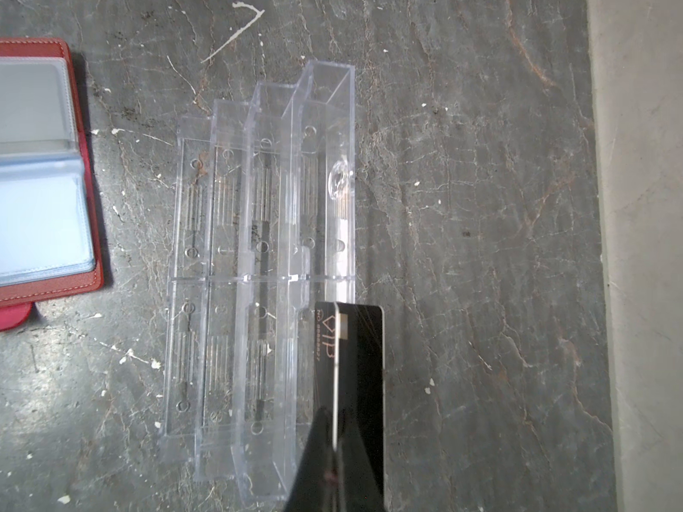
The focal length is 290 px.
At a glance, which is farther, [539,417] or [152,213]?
[539,417]

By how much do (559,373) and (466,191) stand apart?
191 millimetres

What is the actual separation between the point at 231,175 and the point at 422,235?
167 mm

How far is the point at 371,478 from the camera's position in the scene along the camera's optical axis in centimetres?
6.4

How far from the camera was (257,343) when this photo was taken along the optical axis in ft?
0.707

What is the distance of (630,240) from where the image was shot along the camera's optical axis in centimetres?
32.7

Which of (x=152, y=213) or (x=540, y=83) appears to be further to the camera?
(x=540, y=83)

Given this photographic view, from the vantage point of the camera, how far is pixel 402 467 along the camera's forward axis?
23.8 cm

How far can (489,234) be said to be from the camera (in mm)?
282

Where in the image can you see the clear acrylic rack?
(261, 265)

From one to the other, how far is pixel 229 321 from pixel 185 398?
0.181ft

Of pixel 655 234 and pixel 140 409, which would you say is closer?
pixel 140 409

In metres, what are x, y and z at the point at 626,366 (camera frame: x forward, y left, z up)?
(0.320, -0.305, -0.110)

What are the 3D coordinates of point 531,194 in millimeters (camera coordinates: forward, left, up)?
(302, -193, 59)

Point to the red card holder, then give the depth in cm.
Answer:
(49, 288), 17.8 cm

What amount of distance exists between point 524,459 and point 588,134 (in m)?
0.326

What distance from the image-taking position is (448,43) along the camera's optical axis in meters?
0.291

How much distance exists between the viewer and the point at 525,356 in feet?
0.924

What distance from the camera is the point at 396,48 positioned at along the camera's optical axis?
273 mm
